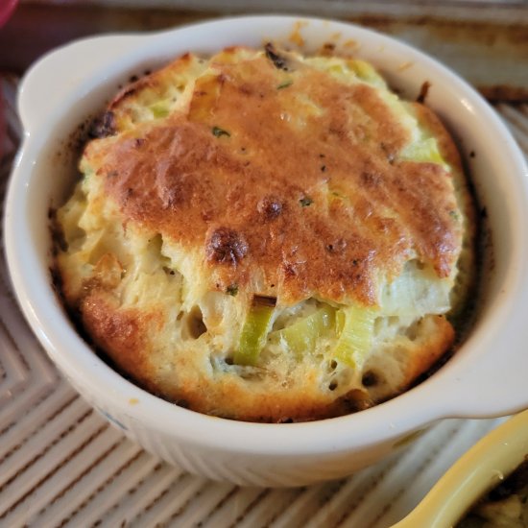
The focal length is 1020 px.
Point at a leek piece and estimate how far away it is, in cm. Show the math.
Position in the image: (253, 334)
Endpoints: (242, 364), (264, 304)
Size in the image = √((264 - 242)² + (364 - 304)²) = 64 px
True size ≈ 1.4 cm
Distance = focal length · true size / size in the image = 1020 · 1.4 / 64 = 22.3 cm
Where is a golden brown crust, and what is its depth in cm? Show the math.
Position in the image: (271, 233)
Endpoints: (60, 213), (469, 259)
Size in the image = √((469 - 60)² + (259 - 213)²) = 412 px
True size ≈ 9.8 cm
Distance = focal length · true size / size in the image = 1020 · 9.8 / 412 = 24.3 cm
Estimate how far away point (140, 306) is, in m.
0.239
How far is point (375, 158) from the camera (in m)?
0.256
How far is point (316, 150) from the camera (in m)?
0.254
